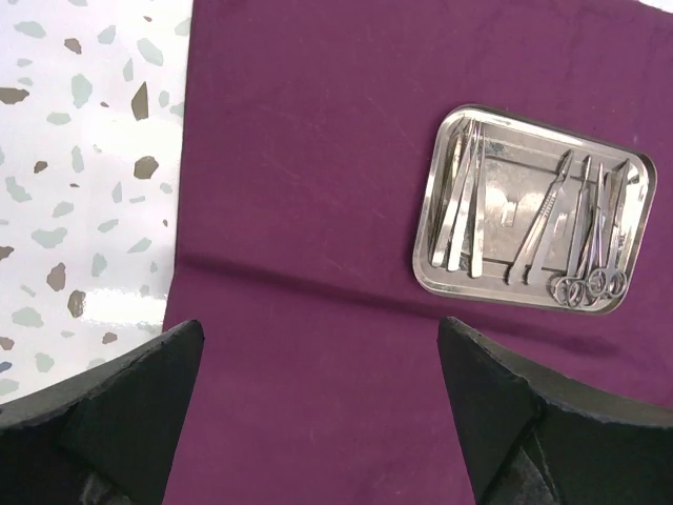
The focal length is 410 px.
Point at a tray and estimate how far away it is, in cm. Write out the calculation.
Pixel: (524, 152)
Opposite edges: (511, 302), (554, 128)
Span in pixels = √((554 − 511)² + (302 − 128)²) = 179 px
True span ≈ 16.6 cm
Depth = focal length × true span ÷ span in pixels = 410 × 16.6 ÷ 179 = 38.0 cm
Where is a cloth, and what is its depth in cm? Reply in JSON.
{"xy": [319, 99], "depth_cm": 31.9}
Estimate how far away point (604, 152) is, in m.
0.39
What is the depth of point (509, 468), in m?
0.09
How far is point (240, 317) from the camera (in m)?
0.33
